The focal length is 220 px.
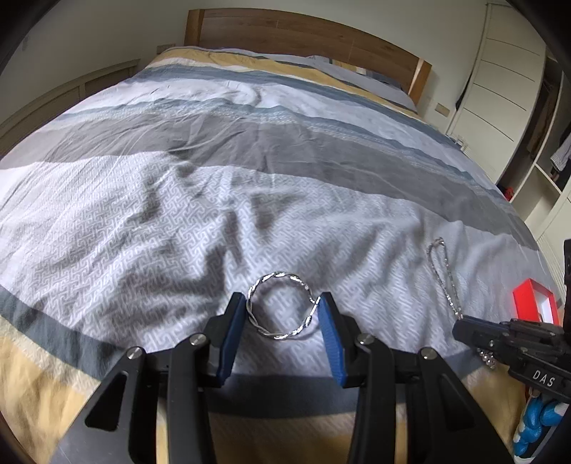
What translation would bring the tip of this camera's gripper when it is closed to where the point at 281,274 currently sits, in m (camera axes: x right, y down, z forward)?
(0.000, -0.014, 0.003)

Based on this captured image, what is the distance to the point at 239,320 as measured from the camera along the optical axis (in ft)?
0.327

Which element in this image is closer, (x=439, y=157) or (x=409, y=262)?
(x=409, y=262)

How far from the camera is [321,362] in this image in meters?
0.106

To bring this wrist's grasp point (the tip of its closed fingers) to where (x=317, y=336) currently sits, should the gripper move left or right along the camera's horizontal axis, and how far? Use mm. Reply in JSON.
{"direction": "right", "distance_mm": 20}

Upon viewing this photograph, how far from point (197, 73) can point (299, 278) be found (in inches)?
37.66

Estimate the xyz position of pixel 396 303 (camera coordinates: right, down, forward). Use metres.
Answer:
(0.082, 0.046, 0.138)

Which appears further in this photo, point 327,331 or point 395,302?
point 395,302

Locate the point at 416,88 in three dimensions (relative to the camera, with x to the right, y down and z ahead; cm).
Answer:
(105.8, -120.3, 117.4)

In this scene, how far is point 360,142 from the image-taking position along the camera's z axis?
0.342 meters

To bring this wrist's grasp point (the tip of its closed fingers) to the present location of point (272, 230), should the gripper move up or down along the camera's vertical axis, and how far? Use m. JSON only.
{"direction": "up", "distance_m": 0.042}

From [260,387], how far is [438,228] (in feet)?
0.851

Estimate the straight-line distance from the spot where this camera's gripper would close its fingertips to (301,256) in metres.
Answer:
0.033

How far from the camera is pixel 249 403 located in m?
0.085

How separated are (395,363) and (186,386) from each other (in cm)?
7.5

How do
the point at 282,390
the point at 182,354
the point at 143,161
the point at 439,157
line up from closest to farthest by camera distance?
the point at 182,354
the point at 282,390
the point at 143,161
the point at 439,157

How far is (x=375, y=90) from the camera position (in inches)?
40.89

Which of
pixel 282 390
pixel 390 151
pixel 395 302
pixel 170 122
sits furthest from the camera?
pixel 390 151

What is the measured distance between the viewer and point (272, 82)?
627mm

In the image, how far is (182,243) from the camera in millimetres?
134

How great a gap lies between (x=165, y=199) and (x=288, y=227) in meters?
0.101

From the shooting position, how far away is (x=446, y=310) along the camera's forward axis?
0.469ft

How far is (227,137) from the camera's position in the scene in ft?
0.819

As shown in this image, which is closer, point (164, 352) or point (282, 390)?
point (164, 352)

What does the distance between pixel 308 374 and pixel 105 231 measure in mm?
165

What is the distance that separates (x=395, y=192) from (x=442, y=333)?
0.582 ft

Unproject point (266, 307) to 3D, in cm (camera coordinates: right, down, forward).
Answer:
(-0.9, 3.8, 12.0)
